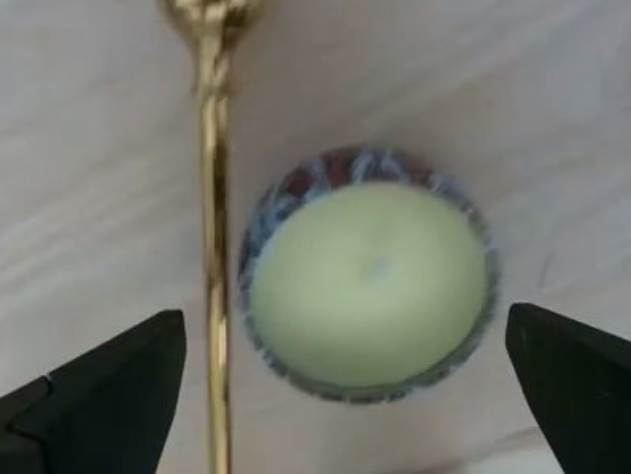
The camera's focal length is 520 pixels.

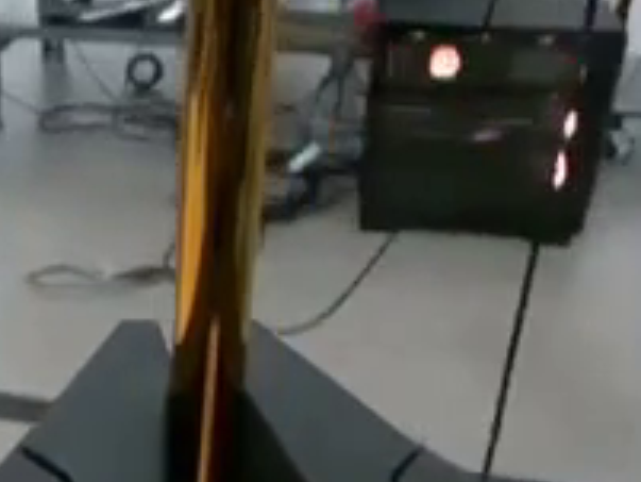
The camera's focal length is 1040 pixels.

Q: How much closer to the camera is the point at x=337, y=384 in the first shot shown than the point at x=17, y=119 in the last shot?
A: 259.1 centimeters.
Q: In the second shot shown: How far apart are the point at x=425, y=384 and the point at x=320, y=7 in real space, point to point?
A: 109.0 centimeters.
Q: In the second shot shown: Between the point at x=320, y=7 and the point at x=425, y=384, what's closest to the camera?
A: The point at x=425, y=384.
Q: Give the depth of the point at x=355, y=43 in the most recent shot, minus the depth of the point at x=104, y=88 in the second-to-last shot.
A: 233.5 centimeters.
